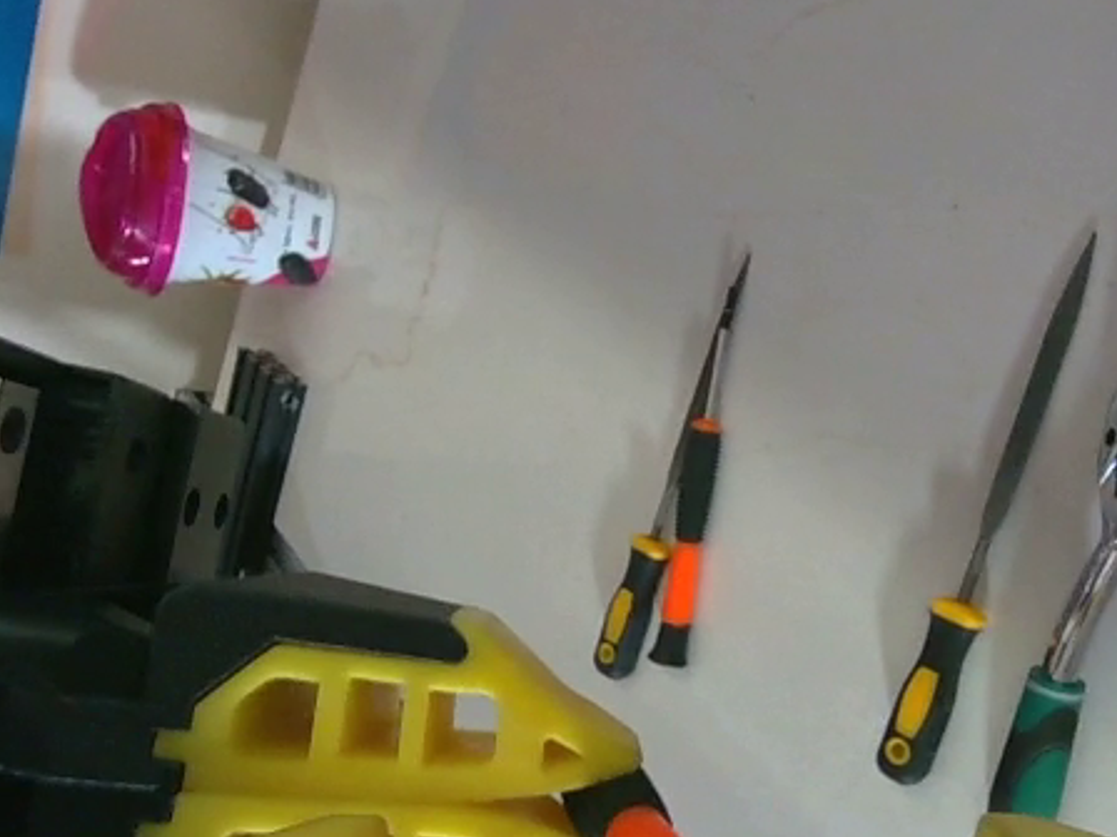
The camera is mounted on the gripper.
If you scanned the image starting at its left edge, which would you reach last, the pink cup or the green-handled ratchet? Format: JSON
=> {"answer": "the green-handled ratchet"}
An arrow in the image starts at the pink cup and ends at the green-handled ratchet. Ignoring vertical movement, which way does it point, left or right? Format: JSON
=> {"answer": "right"}
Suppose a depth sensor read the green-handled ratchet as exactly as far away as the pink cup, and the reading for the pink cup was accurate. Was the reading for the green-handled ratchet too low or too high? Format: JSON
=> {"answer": "too high"}
